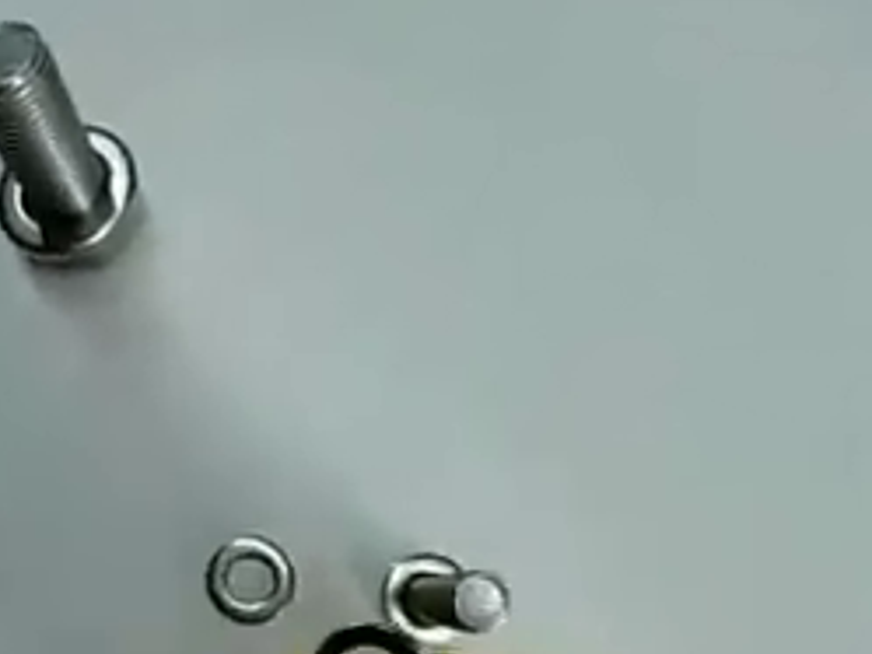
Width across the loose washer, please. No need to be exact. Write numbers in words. Two centimetres.
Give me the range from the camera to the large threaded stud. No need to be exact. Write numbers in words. Fourteen centimetres.
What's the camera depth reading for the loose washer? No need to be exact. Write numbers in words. Sixteen centimetres.
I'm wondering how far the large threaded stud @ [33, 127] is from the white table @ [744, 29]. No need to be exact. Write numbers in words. Twenty-three centimetres.
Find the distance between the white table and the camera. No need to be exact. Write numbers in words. Twenty-two centimetres.
